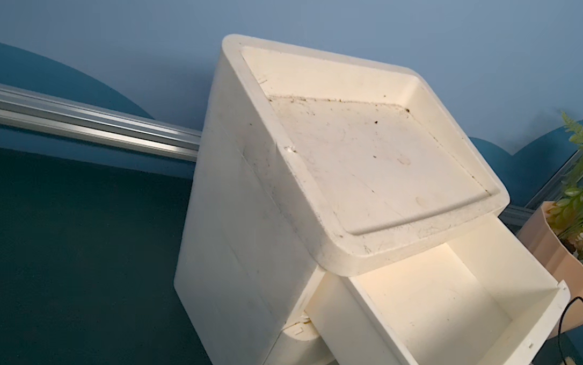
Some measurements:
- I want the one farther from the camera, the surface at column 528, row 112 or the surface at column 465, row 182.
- The surface at column 528, row 112
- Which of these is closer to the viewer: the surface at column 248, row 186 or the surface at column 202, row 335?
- The surface at column 248, row 186
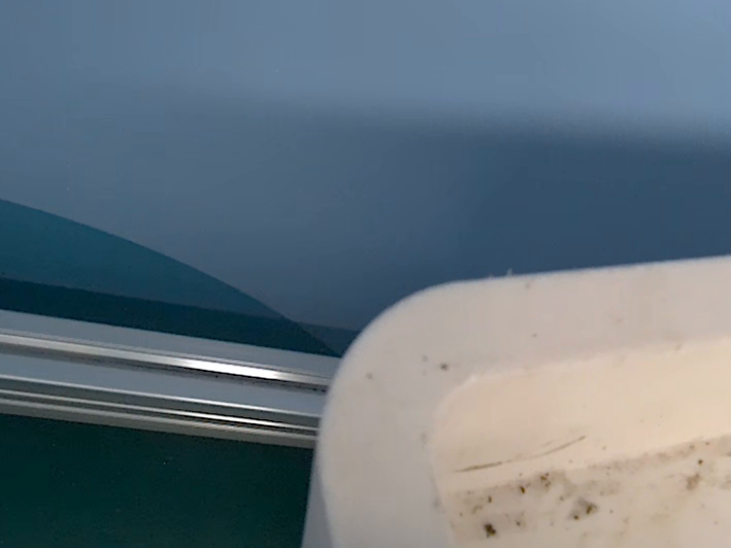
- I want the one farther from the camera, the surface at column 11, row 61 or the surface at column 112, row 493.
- The surface at column 112, row 493
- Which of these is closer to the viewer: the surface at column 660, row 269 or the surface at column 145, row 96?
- The surface at column 660, row 269
